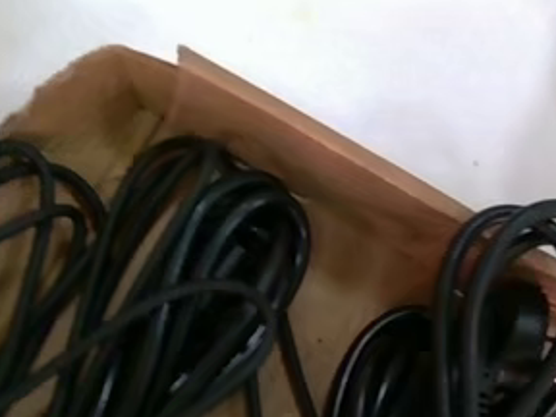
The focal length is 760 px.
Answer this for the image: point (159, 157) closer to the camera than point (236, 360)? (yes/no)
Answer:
no
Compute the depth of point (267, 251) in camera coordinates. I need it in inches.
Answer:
9.8in
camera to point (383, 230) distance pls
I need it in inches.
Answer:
10.7in
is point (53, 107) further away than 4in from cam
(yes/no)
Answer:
yes
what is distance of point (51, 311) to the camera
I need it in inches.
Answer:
9.7in
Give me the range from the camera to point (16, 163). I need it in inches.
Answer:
9.8in
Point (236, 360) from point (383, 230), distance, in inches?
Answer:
2.9in
